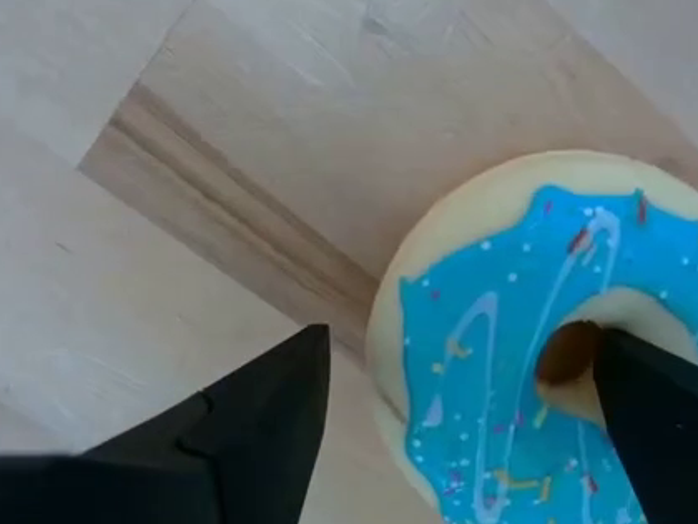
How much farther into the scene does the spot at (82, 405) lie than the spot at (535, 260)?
0.038 m

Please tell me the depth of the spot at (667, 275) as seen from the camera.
0.094 m

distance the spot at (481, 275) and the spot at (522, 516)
0.052 m

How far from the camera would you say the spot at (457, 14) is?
0.110 m

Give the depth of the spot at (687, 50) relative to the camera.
0.110 m

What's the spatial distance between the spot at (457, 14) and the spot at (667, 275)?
0.067 m

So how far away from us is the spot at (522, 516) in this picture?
0.106 m

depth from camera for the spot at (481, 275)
0.094 m

